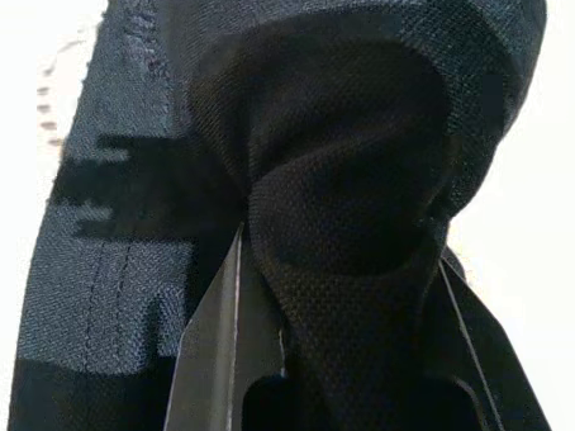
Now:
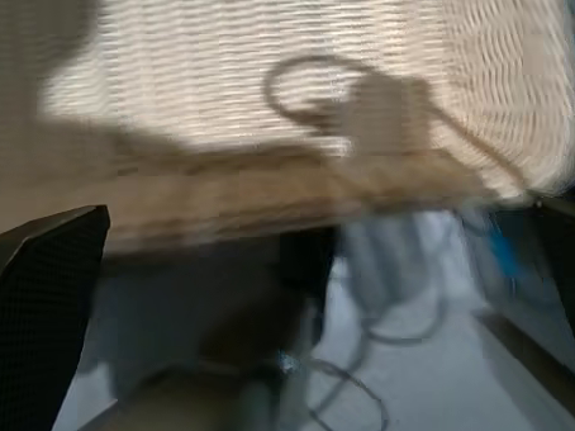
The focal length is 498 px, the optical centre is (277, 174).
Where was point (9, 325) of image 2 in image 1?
on the gripper
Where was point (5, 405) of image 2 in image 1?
on the gripper
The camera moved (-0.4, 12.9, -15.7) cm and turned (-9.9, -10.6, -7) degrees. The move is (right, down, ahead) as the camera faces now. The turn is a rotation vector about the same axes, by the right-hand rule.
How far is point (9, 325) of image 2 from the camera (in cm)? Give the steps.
In image 1: it moves with the camera, so can't triangulate
Estimated depth ≈ 7.1 cm
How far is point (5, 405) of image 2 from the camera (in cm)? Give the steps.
In image 1: it moves with the camera, so can't triangulate
Estimated depth ≈ 7.0 cm
